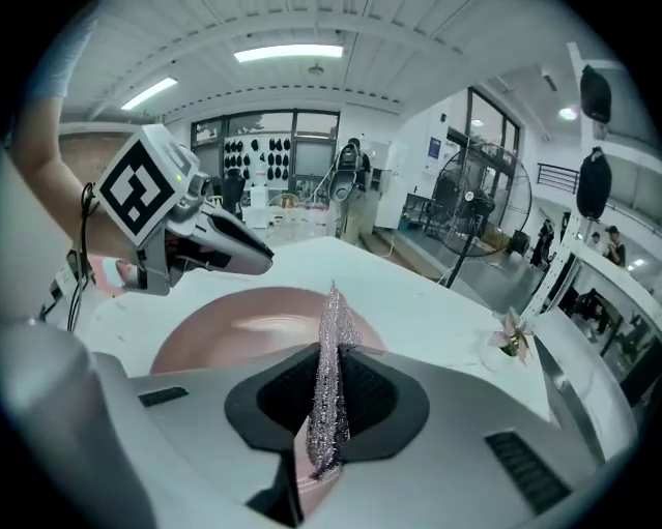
From the viewpoint of this photo, the spot at 362,224 is 3.02 m away.
The estimated depth of the spot at 314,143 from the camera is 2.84 m.
Depth comparison of the spot at 275,164 and the spot at 237,251: the farther is the spot at 275,164.
